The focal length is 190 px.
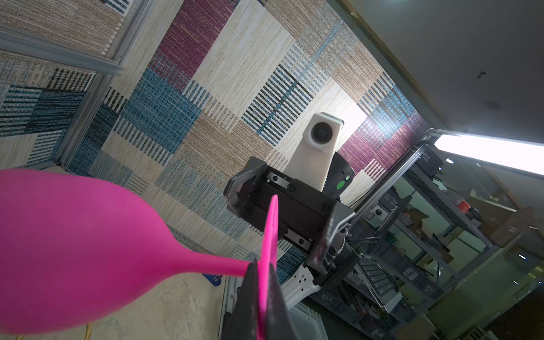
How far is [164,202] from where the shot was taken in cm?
76.6

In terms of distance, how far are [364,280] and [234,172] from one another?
1.967ft

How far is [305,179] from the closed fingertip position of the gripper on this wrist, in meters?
0.15

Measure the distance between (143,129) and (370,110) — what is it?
82.4cm

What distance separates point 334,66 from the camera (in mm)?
644

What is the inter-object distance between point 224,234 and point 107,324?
433mm

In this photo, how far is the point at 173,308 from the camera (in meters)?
0.55

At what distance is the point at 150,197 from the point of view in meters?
0.76

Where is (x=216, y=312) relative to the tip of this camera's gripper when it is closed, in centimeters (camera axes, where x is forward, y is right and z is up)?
(53.3, -14.7, -40.6)

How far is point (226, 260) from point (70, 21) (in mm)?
652

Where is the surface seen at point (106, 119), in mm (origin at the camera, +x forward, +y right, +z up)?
(670, -543, 146)

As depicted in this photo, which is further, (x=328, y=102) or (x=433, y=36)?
(x=433, y=36)

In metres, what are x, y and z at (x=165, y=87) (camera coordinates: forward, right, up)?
(0.648, -0.324, 0.245)

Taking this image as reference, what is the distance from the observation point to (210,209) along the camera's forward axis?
781 millimetres

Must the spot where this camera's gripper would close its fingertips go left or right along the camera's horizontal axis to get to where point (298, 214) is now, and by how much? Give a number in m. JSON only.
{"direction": "right", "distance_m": 0.043}

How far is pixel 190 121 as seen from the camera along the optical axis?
682 mm

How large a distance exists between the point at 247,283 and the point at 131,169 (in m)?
0.81

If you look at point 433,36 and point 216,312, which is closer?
point 216,312

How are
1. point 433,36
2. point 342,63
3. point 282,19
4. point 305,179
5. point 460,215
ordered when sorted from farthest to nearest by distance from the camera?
point 460,215, point 433,36, point 342,63, point 282,19, point 305,179

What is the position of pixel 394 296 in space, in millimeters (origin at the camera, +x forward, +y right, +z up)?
(773, 543, -503)

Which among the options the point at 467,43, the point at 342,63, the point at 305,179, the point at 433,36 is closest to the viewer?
the point at 305,179

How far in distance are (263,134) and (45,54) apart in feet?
1.82

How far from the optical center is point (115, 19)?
1.766 feet

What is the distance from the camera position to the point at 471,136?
0.58 m

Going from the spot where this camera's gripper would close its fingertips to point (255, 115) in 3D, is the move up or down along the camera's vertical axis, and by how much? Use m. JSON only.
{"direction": "up", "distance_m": 0.216}

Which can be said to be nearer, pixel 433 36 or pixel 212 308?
pixel 212 308

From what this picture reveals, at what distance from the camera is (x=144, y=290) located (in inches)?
4.28
